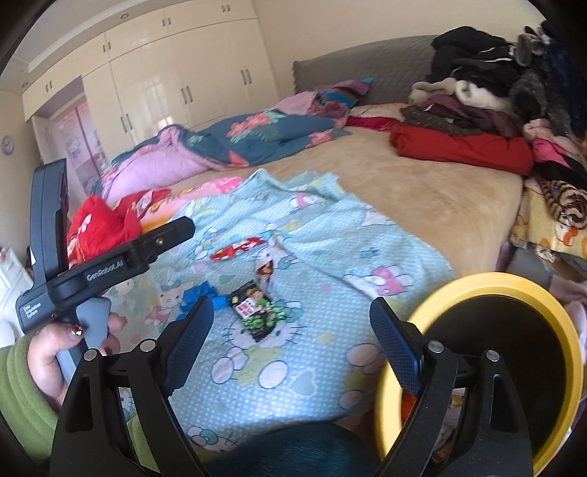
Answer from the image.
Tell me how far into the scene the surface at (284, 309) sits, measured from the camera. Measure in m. 0.276 meters
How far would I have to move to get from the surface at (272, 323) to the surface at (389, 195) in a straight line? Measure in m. 0.370 meters
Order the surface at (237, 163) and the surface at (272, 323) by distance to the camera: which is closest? the surface at (272, 323)
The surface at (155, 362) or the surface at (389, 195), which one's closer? the surface at (155, 362)
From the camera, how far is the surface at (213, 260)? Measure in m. 0.394 meters
